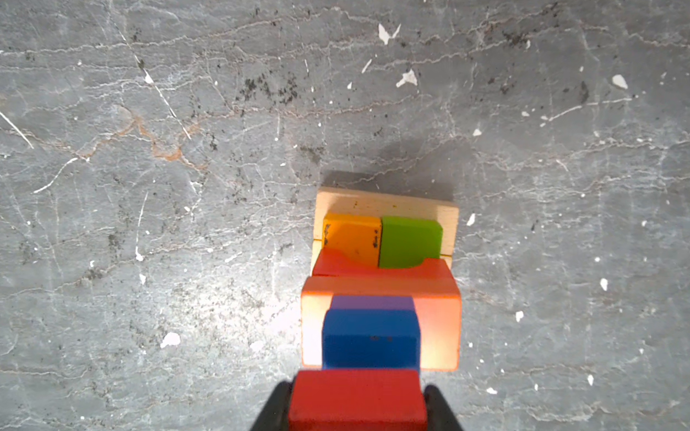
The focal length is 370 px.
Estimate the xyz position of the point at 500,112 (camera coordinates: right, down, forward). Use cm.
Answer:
(8.3, -5.2, 19.1)

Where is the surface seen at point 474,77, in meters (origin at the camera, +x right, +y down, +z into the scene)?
(0.068, -0.068, 0.188)

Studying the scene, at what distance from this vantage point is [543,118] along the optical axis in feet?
0.62

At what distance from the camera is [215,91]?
0.20 m

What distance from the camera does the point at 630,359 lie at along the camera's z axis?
218 millimetres

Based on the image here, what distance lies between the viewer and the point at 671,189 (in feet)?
0.64

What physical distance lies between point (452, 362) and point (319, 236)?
0.288 ft

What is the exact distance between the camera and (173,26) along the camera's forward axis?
19.2cm

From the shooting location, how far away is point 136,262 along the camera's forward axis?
22.2 centimetres

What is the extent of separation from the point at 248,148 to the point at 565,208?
0.583 ft

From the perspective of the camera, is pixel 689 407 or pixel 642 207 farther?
pixel 689 407

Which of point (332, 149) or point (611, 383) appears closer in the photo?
point (332, 149)

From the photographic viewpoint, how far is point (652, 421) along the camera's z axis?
0.742 feet

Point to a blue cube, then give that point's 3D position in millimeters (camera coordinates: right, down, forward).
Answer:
(371, 339), at (8, 34, 111)

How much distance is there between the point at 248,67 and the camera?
0.636 feet

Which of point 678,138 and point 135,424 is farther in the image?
point 135,424

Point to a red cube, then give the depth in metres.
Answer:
(358, 430), 0.083 metres

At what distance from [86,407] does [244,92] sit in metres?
0.21

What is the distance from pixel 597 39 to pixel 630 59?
0.067 ft

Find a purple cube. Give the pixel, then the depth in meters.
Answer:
(371, 301), 0.131 meters
